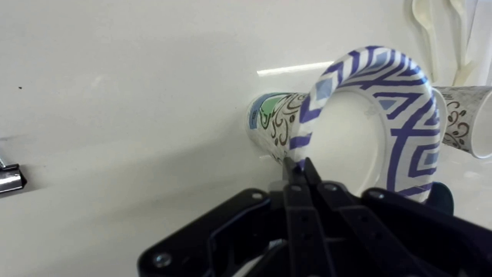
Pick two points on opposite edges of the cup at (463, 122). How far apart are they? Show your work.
Real span ≈ 7.6 cm
Edges: (463, 86), (463, 150)
Span in pixels = 150 − 86 = 64 px
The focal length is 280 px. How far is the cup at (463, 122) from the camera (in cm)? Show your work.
Distance = focal length × real span / span in pixels = 280 × 7.6 / 64 = 33.2 cm
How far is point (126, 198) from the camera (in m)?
0.277
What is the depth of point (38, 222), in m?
0.250
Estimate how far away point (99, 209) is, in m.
0.269
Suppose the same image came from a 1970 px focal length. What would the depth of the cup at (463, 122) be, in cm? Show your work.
Distance = focal length × real span / span in pixels = 1970 × 7.6 / 64 = 233.9 cm
